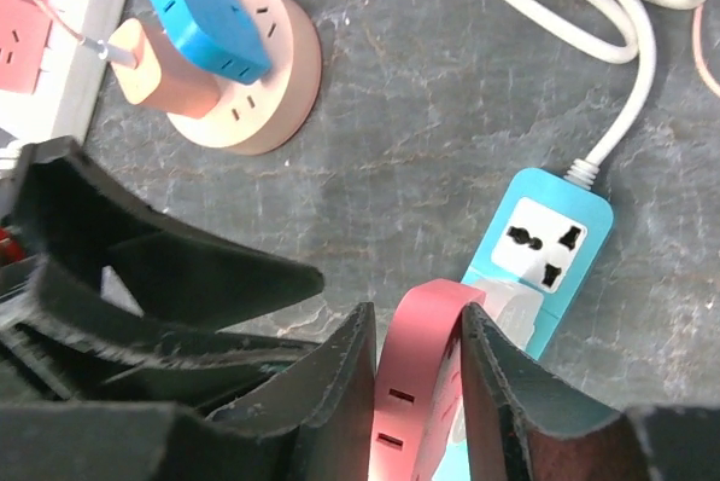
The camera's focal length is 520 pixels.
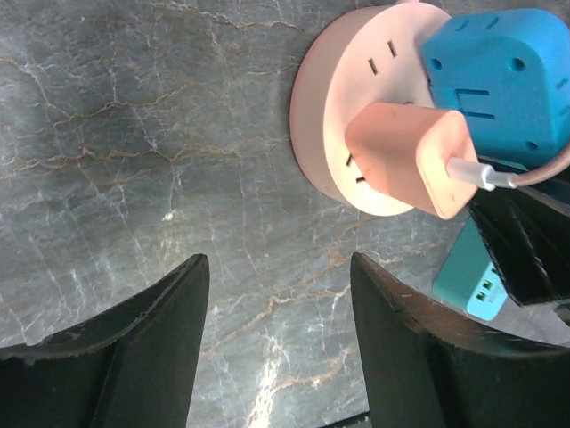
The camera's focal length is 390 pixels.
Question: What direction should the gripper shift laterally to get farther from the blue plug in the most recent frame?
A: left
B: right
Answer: A

